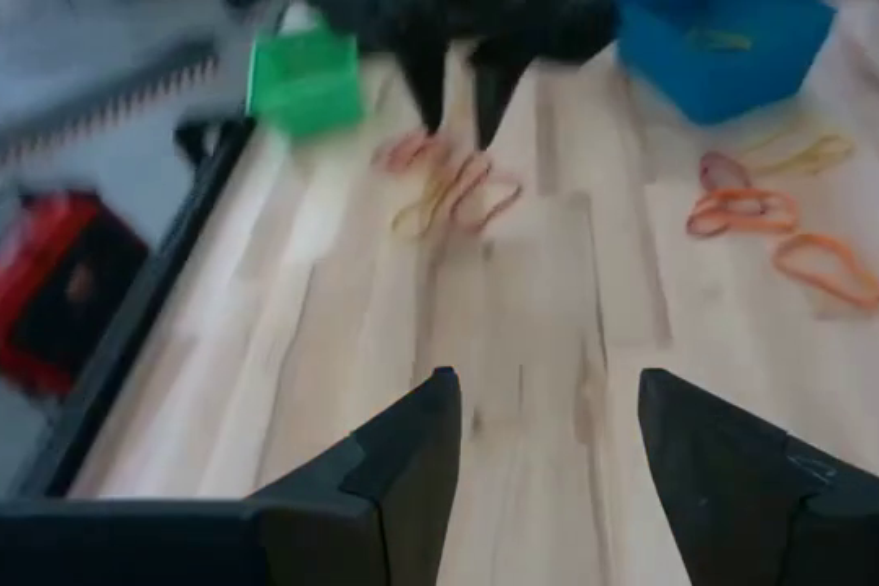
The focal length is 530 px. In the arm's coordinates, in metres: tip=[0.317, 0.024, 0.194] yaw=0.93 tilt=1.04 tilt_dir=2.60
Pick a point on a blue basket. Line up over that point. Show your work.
Blue basket: at (721, 82)
Going straight down, the gripper lands at: (593, 585)
Offset right in the image ≈ 0.143 m
Offset up in the image ≈ 0.346 m
Image right, in the arm's axes = (cos(yaw), sin(yaw)) = (cos(0.93), sin(0.93)) = (0.598, 0.802)
Image up, in the arm's axes = (-sin(yaw), cos(yaw)) = (-0.802, 0.598)
Move = offset right * image right + offset up * image up = 0.143 * (0.598, 0.802) + 0.346 * (-0.802, 0.598) = (-0.192, 0.322) m
Target = tip + move = (0.317, 0.024) + (-0.192, 0.322) = (0.125, 0.346) m
Distance to move = sqrt((-0.192)^2 + 0.322^2) = 0.375 m
Already lined up (within 0.02 m)? 0.375 >= 0.02, so no
